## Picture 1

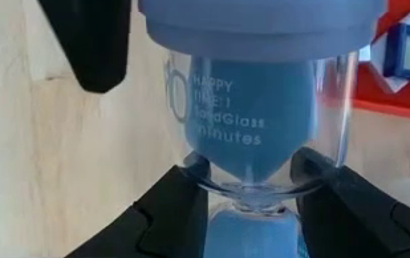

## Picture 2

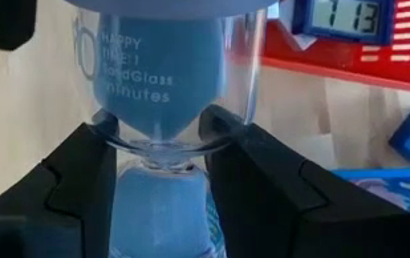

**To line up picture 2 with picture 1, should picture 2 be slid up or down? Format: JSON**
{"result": "down"}

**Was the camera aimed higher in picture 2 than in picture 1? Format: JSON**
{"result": "no"}

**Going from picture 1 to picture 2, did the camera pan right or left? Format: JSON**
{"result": "right"}

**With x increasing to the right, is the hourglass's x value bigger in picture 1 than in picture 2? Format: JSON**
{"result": "yes"}

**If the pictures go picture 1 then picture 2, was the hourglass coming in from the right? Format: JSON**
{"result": "yes"}

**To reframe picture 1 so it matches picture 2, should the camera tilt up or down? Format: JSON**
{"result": "down"}

